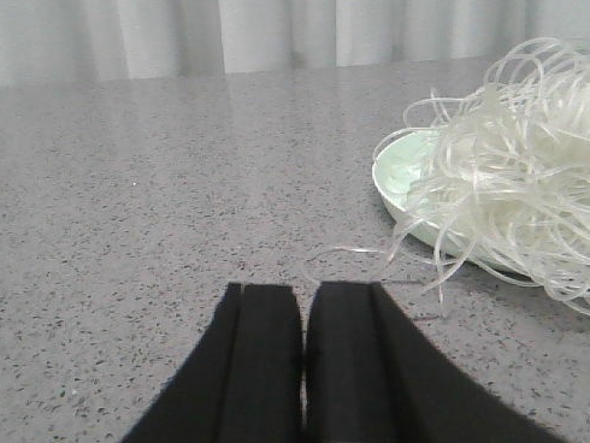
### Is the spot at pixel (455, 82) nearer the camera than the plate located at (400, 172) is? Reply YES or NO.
NO

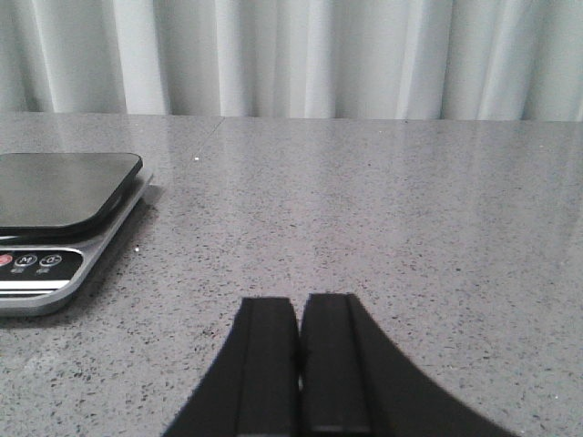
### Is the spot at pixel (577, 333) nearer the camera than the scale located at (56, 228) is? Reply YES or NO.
YES

